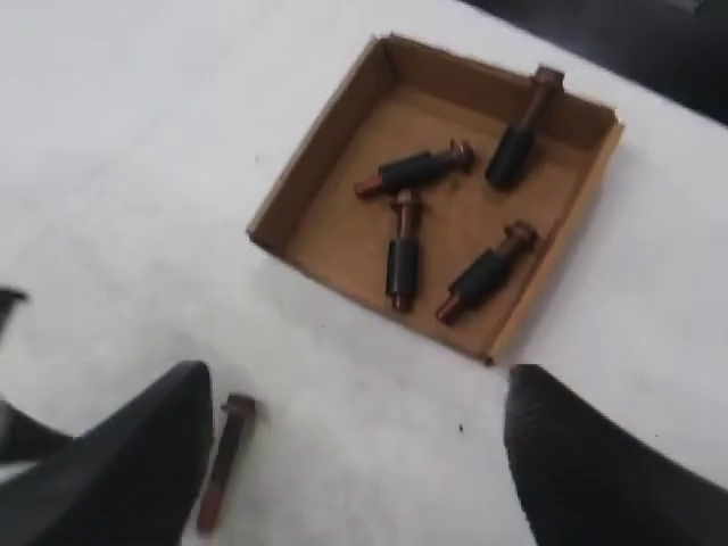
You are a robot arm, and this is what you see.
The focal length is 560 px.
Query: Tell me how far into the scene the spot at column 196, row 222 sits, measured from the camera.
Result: 0.368 m.
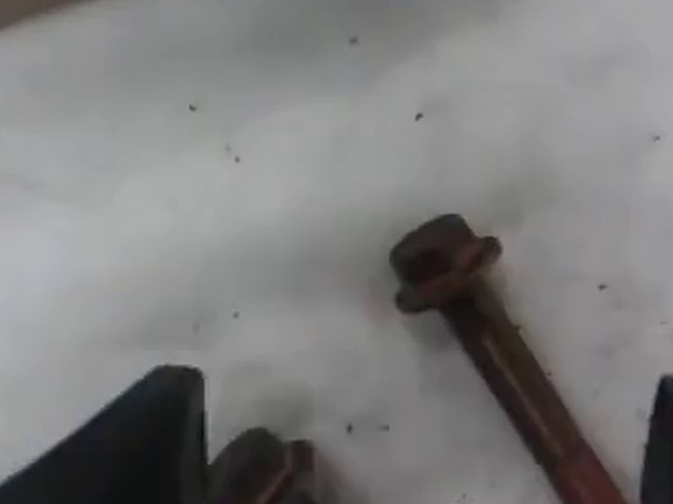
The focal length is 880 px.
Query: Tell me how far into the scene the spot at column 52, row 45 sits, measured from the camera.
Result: 0.155 m.
